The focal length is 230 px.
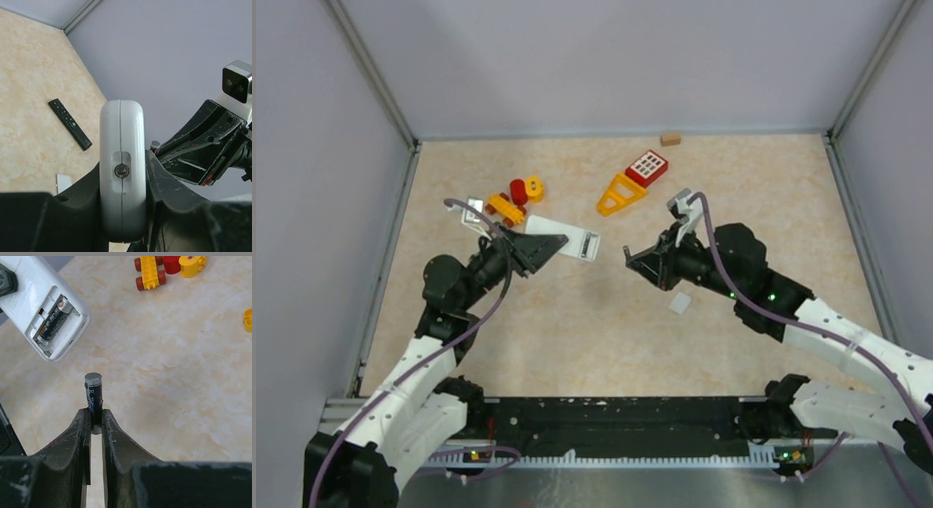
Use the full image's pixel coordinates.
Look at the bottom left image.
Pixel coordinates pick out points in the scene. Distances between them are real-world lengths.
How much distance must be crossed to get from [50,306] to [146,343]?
0.998 feet

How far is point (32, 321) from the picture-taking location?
0.552ft

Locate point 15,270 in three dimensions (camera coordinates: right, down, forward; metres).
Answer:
(-0.083, -0.084, 0.162)

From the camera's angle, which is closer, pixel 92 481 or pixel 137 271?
pixel 92 481

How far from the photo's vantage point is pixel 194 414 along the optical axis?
36.7cm

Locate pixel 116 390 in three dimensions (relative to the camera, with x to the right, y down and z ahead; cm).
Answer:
(-1.8, 1.6, 42.4)

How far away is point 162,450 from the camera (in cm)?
35.7

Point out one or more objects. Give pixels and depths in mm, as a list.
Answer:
- battery [92, 391]: 131 mm

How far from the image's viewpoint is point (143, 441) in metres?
0.371

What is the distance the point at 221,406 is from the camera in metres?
0.361

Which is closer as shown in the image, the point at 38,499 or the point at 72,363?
the point at 38,499

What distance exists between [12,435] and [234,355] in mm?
443

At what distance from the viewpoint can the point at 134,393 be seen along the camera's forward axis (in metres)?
0.412

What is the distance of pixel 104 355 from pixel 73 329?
30.7cm

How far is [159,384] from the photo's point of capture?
0.405 meters

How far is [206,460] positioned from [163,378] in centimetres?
14.8

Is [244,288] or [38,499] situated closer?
[38,499]

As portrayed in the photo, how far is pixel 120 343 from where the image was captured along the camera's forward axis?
46.8cm
